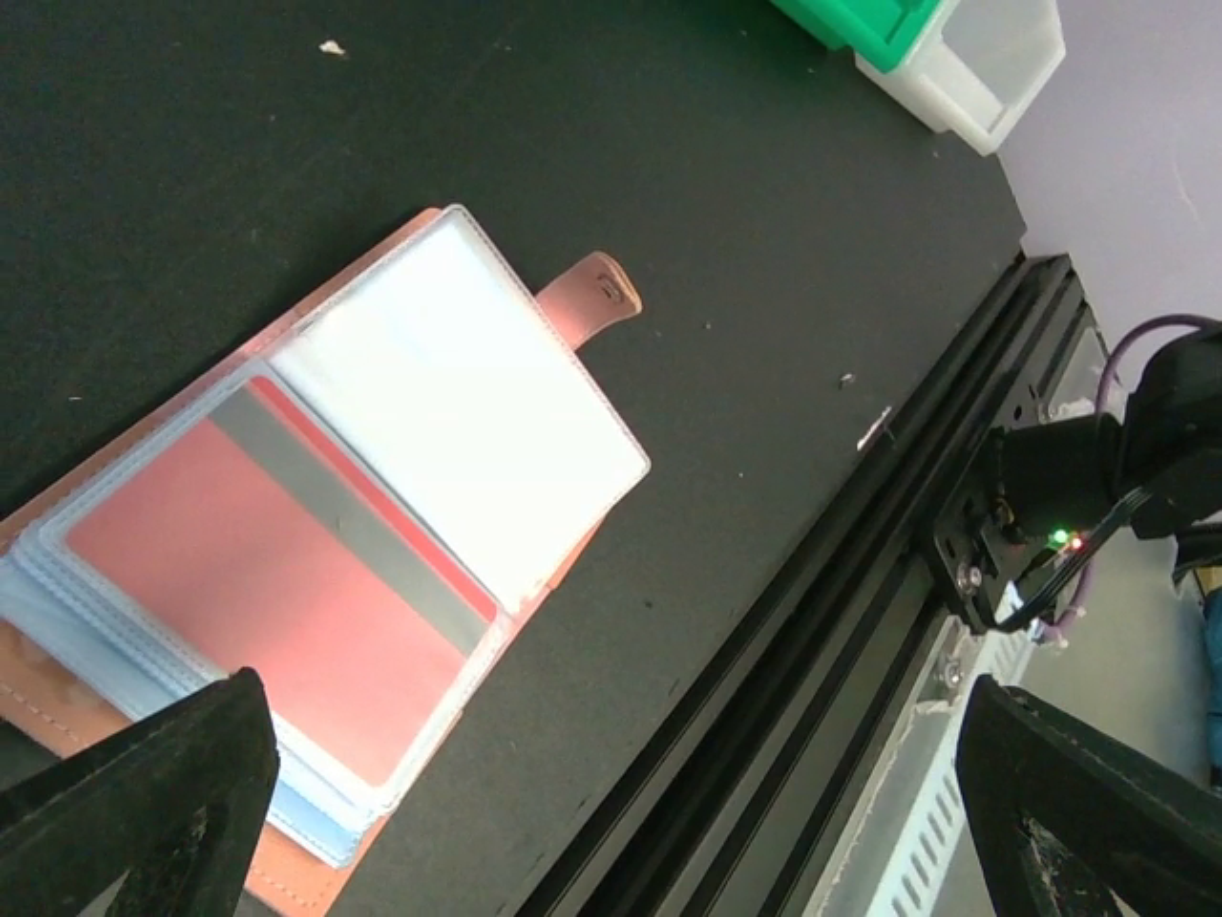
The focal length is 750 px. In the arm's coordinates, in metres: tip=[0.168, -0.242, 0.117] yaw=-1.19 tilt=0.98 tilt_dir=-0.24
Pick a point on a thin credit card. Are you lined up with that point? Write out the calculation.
Thin credit card: pixel (252, 539)
Spot straight below the gripper: (334, 707)
Offset right in the picture ≈ -0.022 m
Offset up in the picture ≈ 0.035 m
Picture right, in the arm's axes = (cos(yaw), sin(yaw)) = (cos(-1.19), sin(-1.19)) = (0.372, -0.928)
Picture up, in the arm's axes = (-sin(yaw), cos(yaw)) = (0.928, 0.372)
Move = offset right × picture right + offset up × picture up = -0.022 × (0.372, -0.928) + 0.035 × (0.928, 0.372) = (0.024, 0.033) m
Target = tip + move = (0.168, -0.242) + (0.024, 0.033) = (0.192, -0.209) m
Length of the move = √(0.024² + 0.033²) = 0.041 m
Lined up (within 0.02 m)? 0.041 ≥ 0.02, so no
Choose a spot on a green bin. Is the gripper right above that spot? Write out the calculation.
Green bin: pixel (881, 29)
Spot straight below the gripper: (334, 707)
Offset right in the picture ≈ 0.226 m
Offset up in the picture ≈ 0.326 m
Picture right, in the arm's axes = (cos(yaw), sin(yaw)) = (cos(-1.19), sin(-1.19)) = (0.372, -0.928)
Picture up, in the arm's axes = (-sin(yaw), cos(yaw)) = (0.928, 0.372)
Move = offset right × picture right + offset up × picture up = 0.226 × (0.372, -0.928) + 0.326 × (0.928, 0.372) = (0.387, -0.088) m
Target = tip + move = (0.168, -0.242) + (0.387, -0.088) = (0.555, -0.330) m
Length of the move = √(0.387² + (-0.088)²) = 0.397 m
Lined up (within 0.02 m)? 0.397 ≥ 0.02, so no
